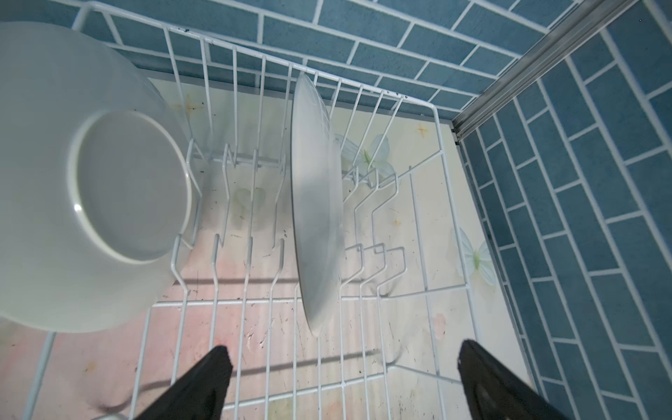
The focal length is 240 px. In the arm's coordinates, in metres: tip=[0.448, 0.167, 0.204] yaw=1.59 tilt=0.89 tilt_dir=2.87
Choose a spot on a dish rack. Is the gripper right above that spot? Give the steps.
Dish rack: at (379, 261)
Spot straight below the gripper: (282, 332)
Gap right in the picture ≈ 0.127 m
Gap up in the picture ≈ 0.083 m
Picture right, in the arm's axes = (cos(yaw), sin(yaw)) = (cos(1.59), sin(1.59)) = (-0.019, 1.000)
Picture up, in the arm's axes = (-sin(yaw), cos(yaw)) = (-1.000, -0.019)
Move = gap right * picture right + gap up * picture up = 0.127 * (-0.019, 1.000) + 0.083 * (-1.000, -0.019) = (-0.085, 0.125) m
Target = tip + move = (0.448, 0.167) + (-0.085, 0.125) = (0.363, 0.292) m
Length of the move = sqrt((-0.085)^2 + 0.125^2) = 0.151 m
Lined up (within 0.02 m)? 0.151 >= 0.02, so no
